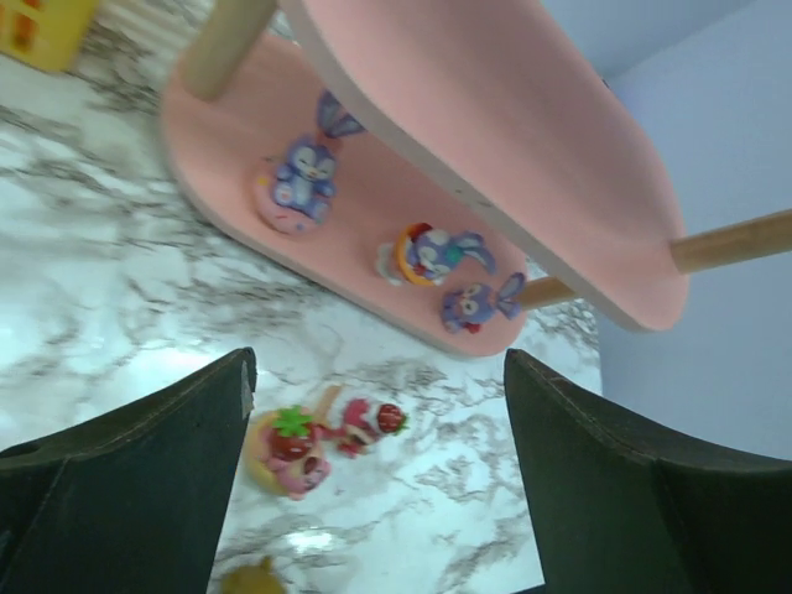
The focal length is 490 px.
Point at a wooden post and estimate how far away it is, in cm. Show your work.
Pixel: (235, 25)
Endpoints: (203, 29), (247, 54)
Size in the image = √((247 - 203)² + (54 - 29)²) = 51 px
Physical size ≈ 2.9 cm
Distance = focal length × physical size / size in the image = 490 × 2.9 / 51 = 27.9 cm
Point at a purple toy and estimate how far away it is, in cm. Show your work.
Pixel: (468, 308)
Endpoints: (478, 283), (490, 318)
Size in the image = √((490 - 478)² + (318 - 283)²) = 37 px
Physical size ≈ 3.2 cm
Distance = focal length × physical size / size in the image = 490 × 3.2 / 37 = 42.4 cm
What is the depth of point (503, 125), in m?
0.27
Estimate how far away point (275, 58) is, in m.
0.38
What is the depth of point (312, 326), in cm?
39.2
